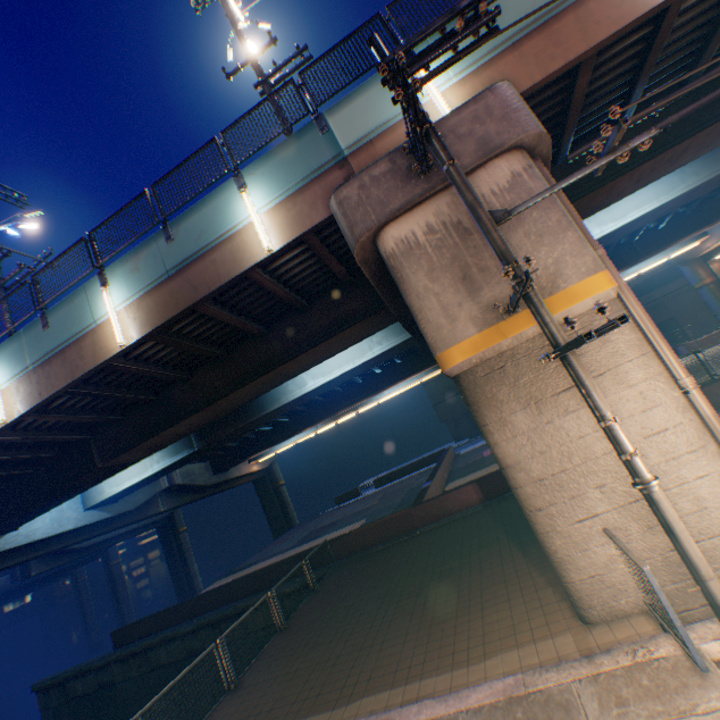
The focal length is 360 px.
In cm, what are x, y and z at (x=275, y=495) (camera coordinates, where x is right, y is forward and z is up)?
(-954, 4089, -1523)

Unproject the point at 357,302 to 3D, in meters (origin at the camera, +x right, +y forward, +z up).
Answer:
(-0.10, 11.90, 1.89)

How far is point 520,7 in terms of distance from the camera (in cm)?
778

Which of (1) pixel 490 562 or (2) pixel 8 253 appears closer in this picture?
(1) pixel 490 562

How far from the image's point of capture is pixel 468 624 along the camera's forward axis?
7240 mm

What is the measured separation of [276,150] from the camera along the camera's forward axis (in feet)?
30.3

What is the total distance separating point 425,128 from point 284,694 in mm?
11189

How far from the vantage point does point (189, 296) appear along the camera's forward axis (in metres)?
9.61

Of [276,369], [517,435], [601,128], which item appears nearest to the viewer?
[601,128]

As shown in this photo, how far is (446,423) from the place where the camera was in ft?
168

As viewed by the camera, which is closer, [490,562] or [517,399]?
[517,399]

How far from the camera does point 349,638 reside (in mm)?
8874

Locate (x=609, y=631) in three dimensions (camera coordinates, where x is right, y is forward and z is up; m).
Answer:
(3.71, 5.43, -4.05)

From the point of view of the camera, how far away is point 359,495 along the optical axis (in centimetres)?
3855

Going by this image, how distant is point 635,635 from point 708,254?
38.1m

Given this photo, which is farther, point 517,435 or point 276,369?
point 276,369

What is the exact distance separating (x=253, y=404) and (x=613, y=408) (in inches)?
635

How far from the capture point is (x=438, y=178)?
7.07m

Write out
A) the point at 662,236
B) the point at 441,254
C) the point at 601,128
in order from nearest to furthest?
the point at 601,128, the point at 441,254, the point at 662,236

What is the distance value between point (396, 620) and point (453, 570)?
216 cm

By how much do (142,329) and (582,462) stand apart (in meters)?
10.7

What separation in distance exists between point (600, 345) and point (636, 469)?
2497 mm

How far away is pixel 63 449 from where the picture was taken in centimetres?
1502
